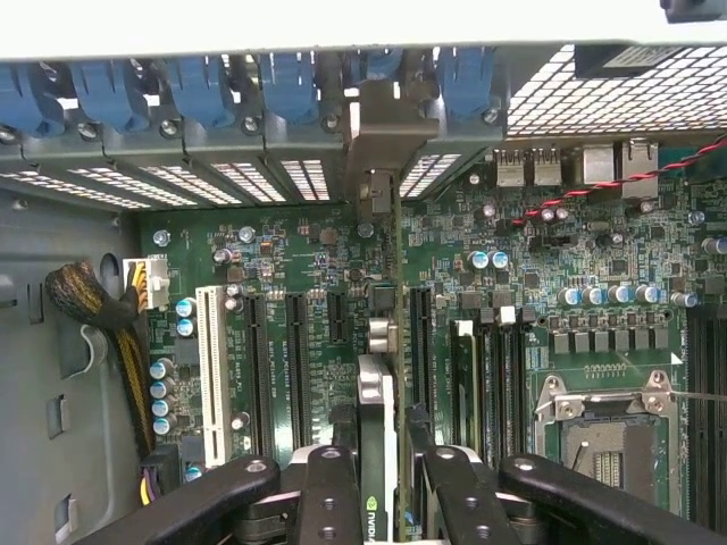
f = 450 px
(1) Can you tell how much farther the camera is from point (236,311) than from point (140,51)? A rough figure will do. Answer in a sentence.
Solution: The additional distance from the camera to point (236,311), beyond point (140,51), is 0.15 m.
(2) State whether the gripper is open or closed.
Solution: Closed around a card
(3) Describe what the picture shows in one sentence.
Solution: A black robotic gripper holds an upright NVIDIA graphics card over a green motherboard inside an open metal computer case.
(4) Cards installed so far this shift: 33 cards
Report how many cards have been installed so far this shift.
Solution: 33 cards
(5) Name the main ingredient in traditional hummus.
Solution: Chickpeas
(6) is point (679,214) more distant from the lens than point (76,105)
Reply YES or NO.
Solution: YES
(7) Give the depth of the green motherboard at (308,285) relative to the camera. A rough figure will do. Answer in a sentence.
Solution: As far as I can tell, the green motherboard at (308,285) is 0.22 m from the camera.
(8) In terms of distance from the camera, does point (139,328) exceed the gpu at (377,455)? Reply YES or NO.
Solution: YES
